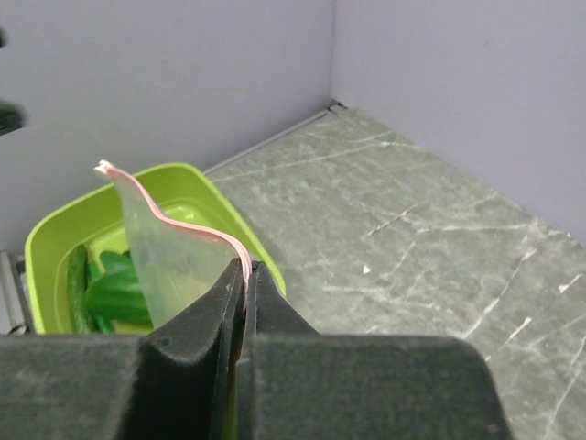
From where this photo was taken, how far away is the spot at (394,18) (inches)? 26.6 inches
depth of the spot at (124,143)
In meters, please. 0.654 meters
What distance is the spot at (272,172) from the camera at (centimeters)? 72.9 centimeters
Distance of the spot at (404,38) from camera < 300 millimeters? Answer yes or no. no
